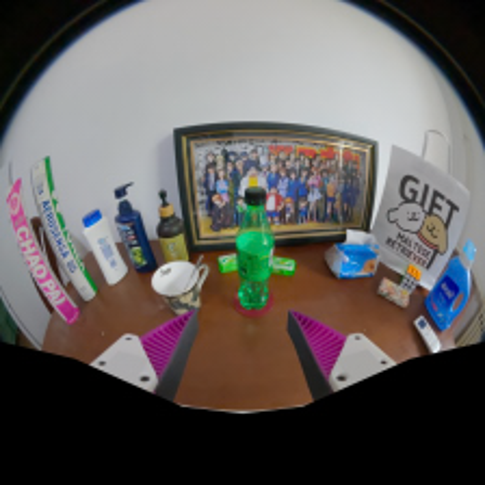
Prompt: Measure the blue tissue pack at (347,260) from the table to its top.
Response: 8.7cm

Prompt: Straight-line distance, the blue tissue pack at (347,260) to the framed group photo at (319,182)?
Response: 23.5cm

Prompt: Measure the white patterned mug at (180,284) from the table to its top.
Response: 9.5cm

